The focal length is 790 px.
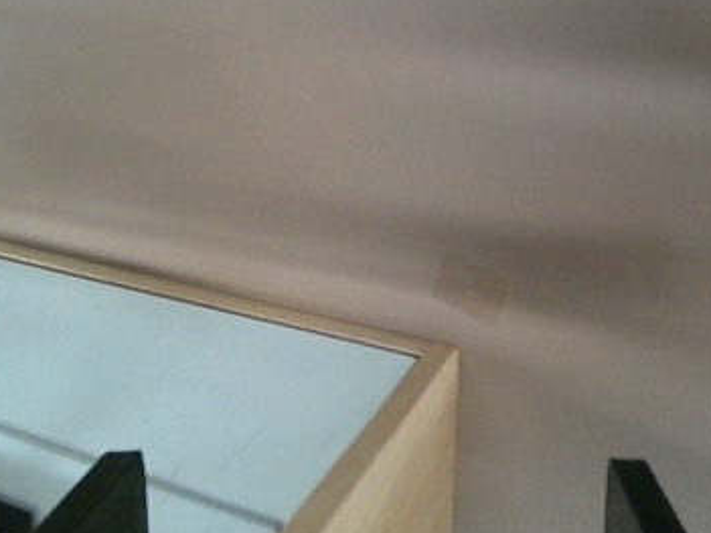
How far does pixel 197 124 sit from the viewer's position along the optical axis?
33.9 centimetres

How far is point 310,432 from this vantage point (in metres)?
0.28

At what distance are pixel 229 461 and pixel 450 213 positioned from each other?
0.12 m

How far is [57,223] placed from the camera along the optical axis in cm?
40.3

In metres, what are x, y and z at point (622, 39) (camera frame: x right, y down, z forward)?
(0.088, -0.074, 0.244)

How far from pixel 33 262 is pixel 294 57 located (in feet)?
0.59

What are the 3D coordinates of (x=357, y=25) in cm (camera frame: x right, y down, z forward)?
(0.1, -9.0, 28.6)

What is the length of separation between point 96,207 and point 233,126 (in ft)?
0.32

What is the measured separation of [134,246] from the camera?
15.12 inches

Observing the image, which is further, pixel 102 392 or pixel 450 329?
pixel 450 329

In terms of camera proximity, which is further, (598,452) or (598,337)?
(598,452)

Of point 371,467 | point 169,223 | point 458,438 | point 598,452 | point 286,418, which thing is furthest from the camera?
point 169,223

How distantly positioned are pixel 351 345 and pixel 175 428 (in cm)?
7.8

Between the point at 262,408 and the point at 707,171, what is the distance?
175 millimetres

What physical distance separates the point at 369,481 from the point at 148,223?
176mm

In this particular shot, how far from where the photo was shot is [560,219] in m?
0.28

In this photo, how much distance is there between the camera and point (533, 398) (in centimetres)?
31.6

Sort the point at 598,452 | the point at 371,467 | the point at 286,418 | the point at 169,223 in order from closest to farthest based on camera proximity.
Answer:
the point at 371,467, the point at 286,418, the point at 598,452, the point at 169,223

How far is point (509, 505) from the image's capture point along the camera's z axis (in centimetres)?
34.4

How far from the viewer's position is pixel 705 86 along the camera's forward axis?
0.782ft

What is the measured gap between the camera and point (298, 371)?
0.31 meters

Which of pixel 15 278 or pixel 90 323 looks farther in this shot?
pixel 15 278

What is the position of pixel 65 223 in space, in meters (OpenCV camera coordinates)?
(-0.142, -0.022, 0.400)
